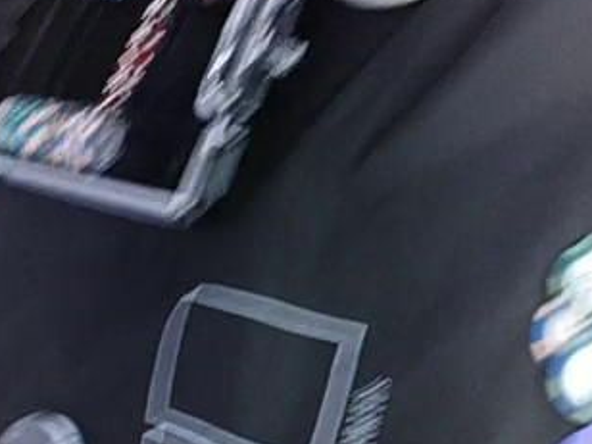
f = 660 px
**Question:** Between point (331, 20) and point (156, 145), what's the distance (centimetres)? Tell me briefly.
**Answer:** The direct distance between point (331, 20) and point (156, 145) works out to 13.0 cm.

**Question:** Between point (354, 435) and point (504, 29), what's the distance (centimetres)? Tell me briefly.
**Answer:** The direct distance between point (354, 435) and point (504, 29) works out to 22.5 cm.

**Question:** Between point (16, 258) and point (22, 56), what's the distance (centimetres)? Tell me briefly.
**Answer:** The direct distance between point (16, 258) and point (22, 56) works out to 15.4 cm.

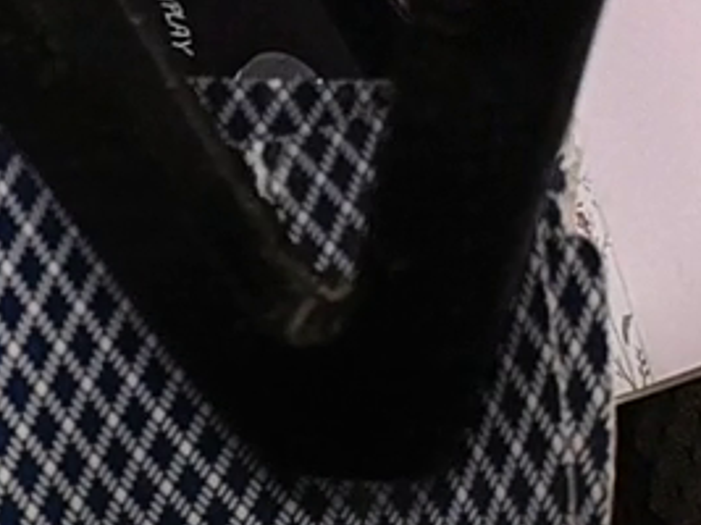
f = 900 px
**Question:** Between point (626, 143) and point (248, 316), what's the distance (centimetres)? Tell me briefly.
**Answer:** The direct distance between point (626, 143) and point (248, 316) works out to 57.8 cm.

**Question:** Between point (686, 119) and point (424, 164), what's the distance (centimetres)? Tell me briefly.
**Answer:** The direct distance between point (686, 119) and point (424, 164) works out to 56.4 cm.

**Question:** Between point (466, 497) and point (550, 410), what's the distance (centimetres)? Tell me briefly.
**Answer:** The direct distance between point (466, 497) and point (550, 410) works out to 0.9 cm.

